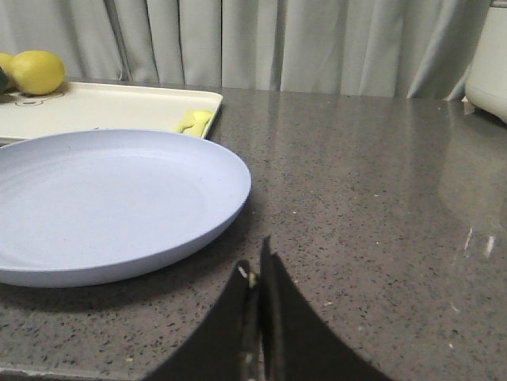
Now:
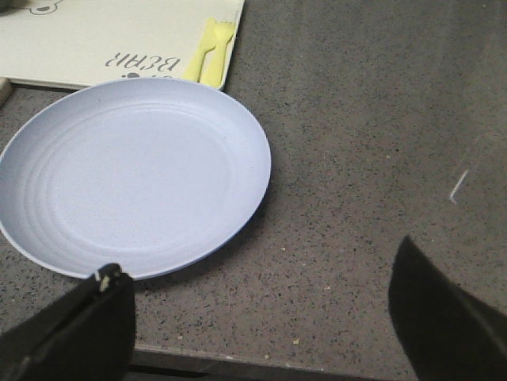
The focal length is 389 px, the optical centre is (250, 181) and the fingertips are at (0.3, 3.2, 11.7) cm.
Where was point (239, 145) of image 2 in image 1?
[216, 181]
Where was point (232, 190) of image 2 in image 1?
[207, 215]
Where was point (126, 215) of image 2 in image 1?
[78, 237]
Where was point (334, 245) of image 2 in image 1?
[331, 264]
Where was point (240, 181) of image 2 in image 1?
[217, 207]
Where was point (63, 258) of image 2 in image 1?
out of view
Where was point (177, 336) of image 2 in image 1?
[125, 359]
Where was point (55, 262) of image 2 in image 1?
out of view
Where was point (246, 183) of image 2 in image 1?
[224, 206]
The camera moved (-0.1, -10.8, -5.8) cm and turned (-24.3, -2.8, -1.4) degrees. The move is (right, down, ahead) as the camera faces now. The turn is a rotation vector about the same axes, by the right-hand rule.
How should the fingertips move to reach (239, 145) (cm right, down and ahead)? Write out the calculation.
Same point in image 1: (216, 181)
Lens distortion: small
With the camera's turn undone = (216, 181) rotated by (24.3, 2.8, 1.4) degrees = (235, 5)
Parallax in y = 5 − 145 = -140 px
Pixels from centre = 5 − 181 = -176 px
Depth = (focal length × move down − pixels from centre × move ahead) ÷ parallax = (389 × (-10.8) − (-176) × (-5.8)) ÷ (-140) = (-4201.2 − 1020.8) ÷ (-140) = -5222 ÷ (-140) = 37.3 cm
Right of the camera = (x − centre x) × depth ÷ focal length = (239 − 250) × 37.3 ÷ 389 = -1.1 cm
Down from the camera = (y − centre y) × depth ÷ focal length = (145 − 181) × 37.3 ÷ 389 = -3.5 cm
From the fingertips = (right, down, depth) − fingertips = (-1.1, -3.5, 37.3) − (0.3, 3.2, 11.7) = (-1.4, -6.7, 25.6) cm
Would closing now pinch that exact spot? no
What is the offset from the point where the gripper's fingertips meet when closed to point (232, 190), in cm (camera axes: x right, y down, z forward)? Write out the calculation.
Same point in image 1: (207, 215)
Lens distortion: small
With the camera's turn undone = (207, 215) rotated by (24.3, 2.8, 1.4) degrees = (226, 44)
Parallax in y = 44 − 190 = -146 px
Pixels from centre = 44 − 181 = -137 px
Depth = (focal length × move down − pixels from centre × move ahead) ÷ parallax = (389 × (-10.8) − (-137) × (-5.8)) ÷ (-146) = (-4201.2 − 794.6) ÷ (-146) = -4995.8 ÷ (-146) = 34.2 cm
Right of the camera = (x − centre x) × depth ÷ focal length = (232 − 250) × 34.2 ÷ 389 = -1.6 cm
Down from the camera = (y − centre y) × depth ÷ focal length = (190 − 181) × 34.2 ÷ 389 = 0.8 cm
From the fingertips = (right, down, depth) − fingertips = (-1.6, 0.8, 34.2) − (0.3, 3.2, 11.7) = (-1.9, -2.4, 22.5) cm
Would closing now pinch that exact spot? no
